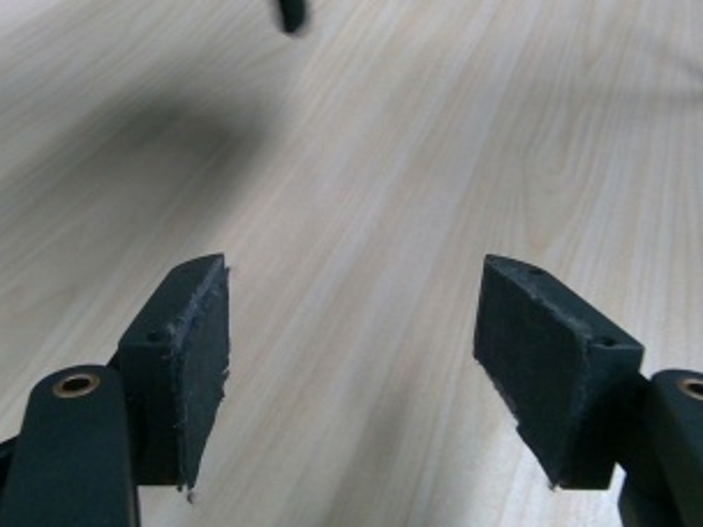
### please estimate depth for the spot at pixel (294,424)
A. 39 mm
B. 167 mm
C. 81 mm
B

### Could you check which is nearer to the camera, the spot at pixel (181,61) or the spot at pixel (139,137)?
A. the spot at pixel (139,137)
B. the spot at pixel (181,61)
A

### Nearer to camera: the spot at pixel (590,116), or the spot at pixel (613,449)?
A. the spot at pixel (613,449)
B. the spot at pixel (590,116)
A

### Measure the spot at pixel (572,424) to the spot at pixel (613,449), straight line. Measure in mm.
7 mm

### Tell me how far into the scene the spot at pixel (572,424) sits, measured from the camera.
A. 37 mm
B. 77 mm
B

